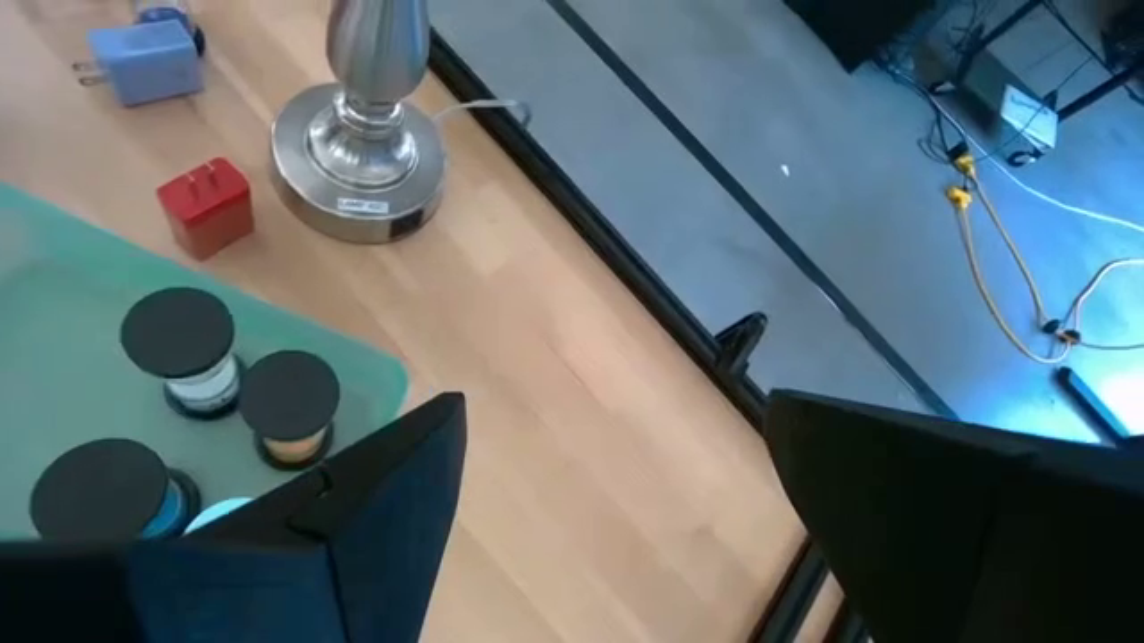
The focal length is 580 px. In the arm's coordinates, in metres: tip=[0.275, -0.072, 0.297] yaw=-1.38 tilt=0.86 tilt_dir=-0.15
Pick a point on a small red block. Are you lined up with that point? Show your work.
Small red block: at (204, 204)
Where the gripper would land if lowered straight down: (412, 538)
Error right in the picture ≈ -0.154 m
Error up in the picture ≈ 0.183 m
Picture right, in the arm's axes = (cos(yaw), sin(yaw)) = (cos(-1.38), sin(-1.38)) = (0.190, -0.982)
Picture up, in the arm's axes = (-sin(yaw), cos(yaw)) = (0.982, 0.190)
Move = error right × picture right + error up × picture up = -0.154 × (0.190, -0.982) + 0.183 × (0.982, 0.190) = (0.150, 0.186) m
Target = tip + move = (0.275, -0.072) + (0.150, 0.186) = (0.425, 0.114) m
Distance to move = √(0.150² + 0.186²) = 0.239 m
Lined up (within 0.02 m)? 0.239 ≥ 0.02, so no
